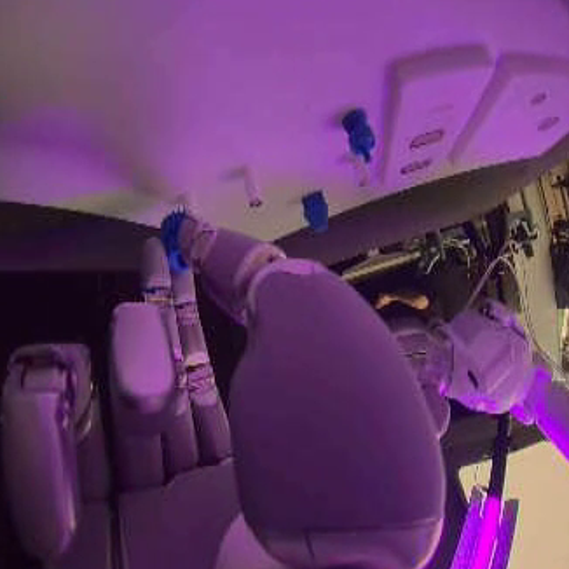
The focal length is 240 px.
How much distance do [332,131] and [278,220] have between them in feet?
0.403

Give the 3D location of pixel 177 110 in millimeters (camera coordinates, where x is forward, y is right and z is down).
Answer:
(83, -41, -60)

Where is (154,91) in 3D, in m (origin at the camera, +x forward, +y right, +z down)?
(0.069, -0.044, -0.060)

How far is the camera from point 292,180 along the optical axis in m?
0.177

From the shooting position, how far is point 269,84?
0.292 feet

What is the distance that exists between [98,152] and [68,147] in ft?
0.046

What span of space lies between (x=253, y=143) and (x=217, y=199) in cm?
5.5

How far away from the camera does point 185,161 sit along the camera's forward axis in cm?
11.4

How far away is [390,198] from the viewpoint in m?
0.271

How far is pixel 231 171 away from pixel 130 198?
63mm

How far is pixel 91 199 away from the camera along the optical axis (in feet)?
0.333

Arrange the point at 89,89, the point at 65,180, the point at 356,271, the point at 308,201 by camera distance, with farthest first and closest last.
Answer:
1. the point at 356,271
2. the point at 308,201
3. the point at 65,180
4. the point at 89,89

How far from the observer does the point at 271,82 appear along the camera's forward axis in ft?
0.290

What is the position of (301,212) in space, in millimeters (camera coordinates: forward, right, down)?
(245, 18, -60)

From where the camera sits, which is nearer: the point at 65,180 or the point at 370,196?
the point at 65,180

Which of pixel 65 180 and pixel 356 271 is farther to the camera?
pixel 356 271

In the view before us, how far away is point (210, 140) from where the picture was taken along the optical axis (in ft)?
0.355

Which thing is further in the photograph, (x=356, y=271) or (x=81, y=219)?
(x=356, y=271)

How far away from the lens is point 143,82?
0.064 m

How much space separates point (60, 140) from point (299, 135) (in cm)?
11.8

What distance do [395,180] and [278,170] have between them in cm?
12.4

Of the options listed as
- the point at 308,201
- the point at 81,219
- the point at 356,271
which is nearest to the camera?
the point at 81,219

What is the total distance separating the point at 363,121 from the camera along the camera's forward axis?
12.1cm
